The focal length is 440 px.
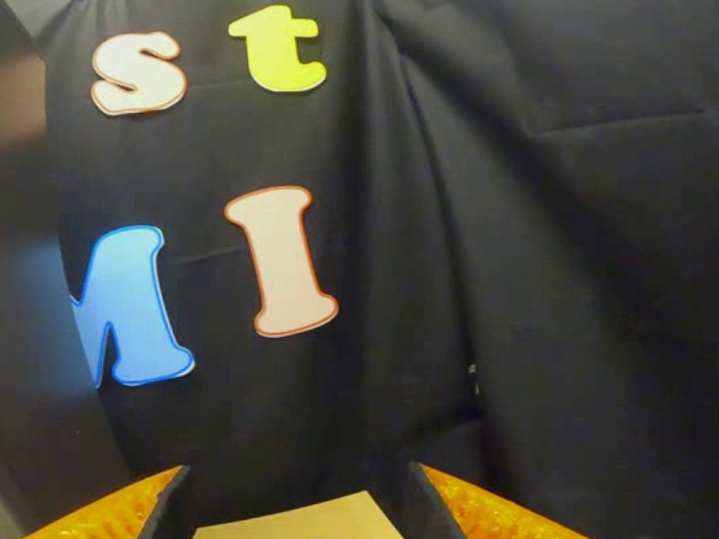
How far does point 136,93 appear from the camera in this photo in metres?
0.682

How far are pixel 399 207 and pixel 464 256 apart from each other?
7.15 inches

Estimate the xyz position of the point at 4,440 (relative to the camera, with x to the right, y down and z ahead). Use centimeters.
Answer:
(-25.2, 13.8, 20.6)

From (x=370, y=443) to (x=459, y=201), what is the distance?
589 millimetres

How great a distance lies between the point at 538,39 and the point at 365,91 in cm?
41.0

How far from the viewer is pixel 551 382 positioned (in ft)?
2.153

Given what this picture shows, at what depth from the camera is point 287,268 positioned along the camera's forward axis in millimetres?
797

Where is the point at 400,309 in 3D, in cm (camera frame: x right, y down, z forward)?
(8.3, 8.9, 85.1)

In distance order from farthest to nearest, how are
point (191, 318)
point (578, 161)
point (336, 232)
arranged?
point (336, 232)
point (191, 318)
point (578, 161)

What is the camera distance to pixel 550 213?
65.4cm

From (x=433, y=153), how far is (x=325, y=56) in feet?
1.231

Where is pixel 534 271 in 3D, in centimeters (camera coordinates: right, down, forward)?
(29.6, 0.0, 68.1)

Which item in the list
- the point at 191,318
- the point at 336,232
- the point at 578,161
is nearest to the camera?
the point at 578,161

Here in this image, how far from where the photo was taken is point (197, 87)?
752 mm

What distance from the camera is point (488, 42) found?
68.4 centimetres

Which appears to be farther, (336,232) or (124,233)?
(336,232)

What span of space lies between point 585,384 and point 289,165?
705 millimetres

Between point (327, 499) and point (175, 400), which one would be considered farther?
point (327, 499)

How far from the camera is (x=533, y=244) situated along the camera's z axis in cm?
68.1

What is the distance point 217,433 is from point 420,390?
0.414 metres

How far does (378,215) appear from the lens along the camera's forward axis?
33.59 inches

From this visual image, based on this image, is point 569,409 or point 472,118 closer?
point 569,409

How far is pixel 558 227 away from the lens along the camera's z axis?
645 millimetres
